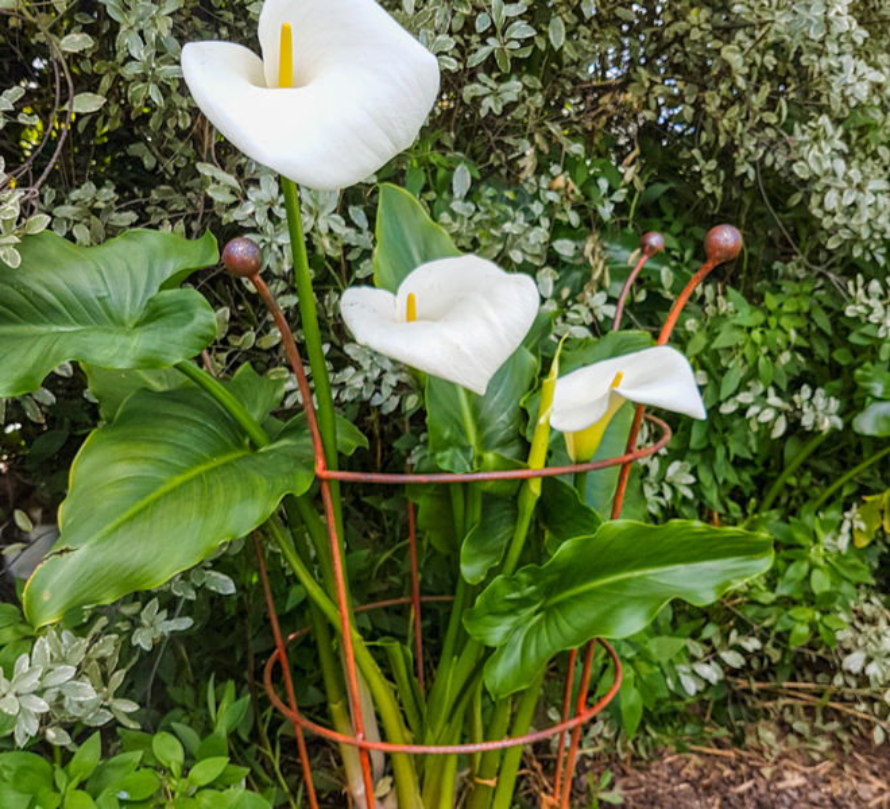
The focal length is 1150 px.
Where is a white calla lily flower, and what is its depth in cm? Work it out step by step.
Location: (447, 318)
Edge pixels: (345, 321), (536, 314)
Size in the image = sqrt((536 - 345)**2 + (321 - 314)**2) = 191 px
True size ~ 11.2 cm
Distance = focal length * true size / size in the image = 1150 * 11.2 / 191 = 67.4 cm
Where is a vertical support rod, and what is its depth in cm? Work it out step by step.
Location: (639, 407)
Edge pixels: (612, 518), (709, 259)
Size in the image = sqrt((709 - 612)**2 + (518 - 259)**2) = 277 px
True size ~ 19.2 cm
Distance = focal length * true size / size in the image = 1150 * 19.2 / 277 = 79.7 cm
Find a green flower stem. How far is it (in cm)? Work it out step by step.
Location: (312, 328)
Edge pixels: (287, 180), (339, 500)
Size in the image = sqrt((339 - 287)**2 + (500 - 180)**2) = 324 px
True size ~ 21.0 cm
Distance = focal length * true size / size in the image = 1150 * 21.0 / 324 = 74.5 cm
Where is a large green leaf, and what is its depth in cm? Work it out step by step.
Location: (604, 591)
Edge pixels: (478, 639), (758, 534)
Size in the image = sqrt((758 - 478)**2 + (639 - 534)**2) = 299 px
True size ~ 19.8 cm
Distance = focal length * true size / size in the image = 1150 * 19.8 / 299 = 76.2 cm
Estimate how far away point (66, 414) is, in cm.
92.7
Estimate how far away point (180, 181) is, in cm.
95.3
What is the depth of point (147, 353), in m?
0.684
